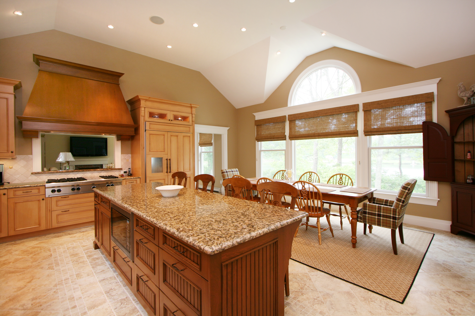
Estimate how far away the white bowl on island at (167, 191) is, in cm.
210.2
